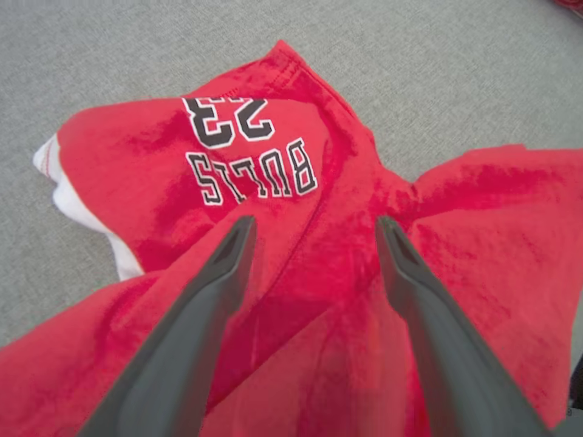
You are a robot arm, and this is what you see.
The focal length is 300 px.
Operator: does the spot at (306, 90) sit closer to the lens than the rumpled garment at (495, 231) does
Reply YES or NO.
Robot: NO
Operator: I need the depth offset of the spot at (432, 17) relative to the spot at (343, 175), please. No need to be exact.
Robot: 3 inches
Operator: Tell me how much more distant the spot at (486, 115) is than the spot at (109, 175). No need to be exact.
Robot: 3 inches
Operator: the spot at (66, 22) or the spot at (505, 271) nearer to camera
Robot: the spot at (505, 271)
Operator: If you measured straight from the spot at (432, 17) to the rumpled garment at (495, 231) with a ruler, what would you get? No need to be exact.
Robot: 7 inches
